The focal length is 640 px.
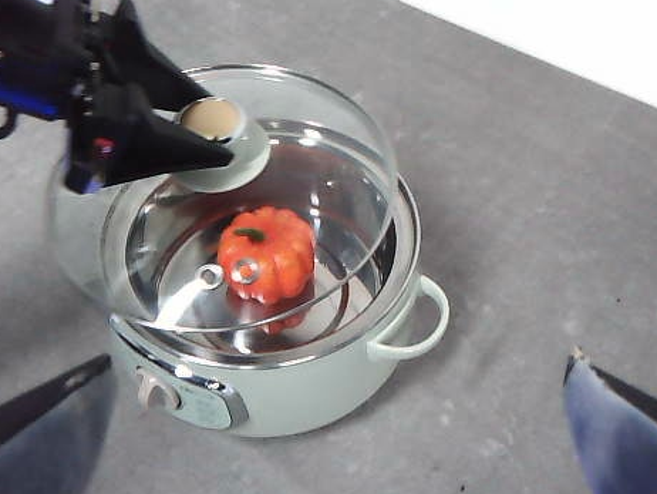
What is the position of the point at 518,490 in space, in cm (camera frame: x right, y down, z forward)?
(14.7, 18.8, 49.3)

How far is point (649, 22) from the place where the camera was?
0.706 meters

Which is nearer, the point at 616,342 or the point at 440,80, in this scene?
the point at 616,342

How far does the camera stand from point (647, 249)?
0.632 m

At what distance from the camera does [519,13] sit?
0.803 meters

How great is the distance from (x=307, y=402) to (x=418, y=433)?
0.120 meters

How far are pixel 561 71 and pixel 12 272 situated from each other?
66.6cm

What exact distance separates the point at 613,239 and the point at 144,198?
45.2 centimetres

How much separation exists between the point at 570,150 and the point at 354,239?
31.1 cm

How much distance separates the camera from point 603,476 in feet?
0.373

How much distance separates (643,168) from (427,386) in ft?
1.192

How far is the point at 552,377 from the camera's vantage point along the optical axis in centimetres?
55.1

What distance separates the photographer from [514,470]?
0.503 m

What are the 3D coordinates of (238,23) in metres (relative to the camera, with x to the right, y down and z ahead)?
(-0.121, -0.300, 0.866)

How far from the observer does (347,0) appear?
2.958 ft

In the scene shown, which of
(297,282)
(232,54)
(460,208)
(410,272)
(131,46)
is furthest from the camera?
(232,54)

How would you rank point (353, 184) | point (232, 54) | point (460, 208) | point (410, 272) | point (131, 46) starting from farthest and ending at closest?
point (232, 54), point (460, 208), point (353, 184), point (410, 272), point (131, 46)

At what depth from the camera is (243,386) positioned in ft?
1.398

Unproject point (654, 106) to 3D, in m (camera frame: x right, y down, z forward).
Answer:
(0.389, -0.168, 0.761)

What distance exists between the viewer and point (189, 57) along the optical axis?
819 millimetres

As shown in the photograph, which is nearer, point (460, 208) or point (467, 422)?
point (467, 422)

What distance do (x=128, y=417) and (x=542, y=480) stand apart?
335 millimetres

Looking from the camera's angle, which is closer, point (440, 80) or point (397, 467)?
point (397, 467)
